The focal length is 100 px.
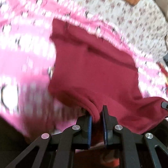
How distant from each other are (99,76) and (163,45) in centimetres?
98.9

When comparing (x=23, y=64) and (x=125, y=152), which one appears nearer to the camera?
(x=125, y=152)

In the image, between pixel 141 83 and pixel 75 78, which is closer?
pixel 75 78

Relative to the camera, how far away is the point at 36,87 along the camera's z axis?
0.623ft

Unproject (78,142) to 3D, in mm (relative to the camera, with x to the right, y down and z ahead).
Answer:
(-5, 43, 66)

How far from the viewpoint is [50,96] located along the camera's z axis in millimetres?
198

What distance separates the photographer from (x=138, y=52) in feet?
2.202

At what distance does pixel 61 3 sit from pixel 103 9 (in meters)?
0.257

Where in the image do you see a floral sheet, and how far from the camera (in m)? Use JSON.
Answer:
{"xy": [130, 21], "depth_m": 0.558}

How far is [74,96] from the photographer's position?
12.2cm

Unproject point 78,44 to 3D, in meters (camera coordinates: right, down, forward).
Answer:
(-0.020, -0.124, 0.298)

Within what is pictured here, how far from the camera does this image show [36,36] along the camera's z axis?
0.239 meters

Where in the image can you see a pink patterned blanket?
(10,43)

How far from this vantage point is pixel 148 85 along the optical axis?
480 millimetres

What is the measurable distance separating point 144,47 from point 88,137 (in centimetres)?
88.7

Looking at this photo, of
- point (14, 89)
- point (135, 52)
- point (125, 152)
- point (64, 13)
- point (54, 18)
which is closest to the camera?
point (125, 152)

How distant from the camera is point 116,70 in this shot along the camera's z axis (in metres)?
0.304

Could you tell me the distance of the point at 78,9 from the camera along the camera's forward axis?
0.428 metres

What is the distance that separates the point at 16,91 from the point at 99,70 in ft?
0.694
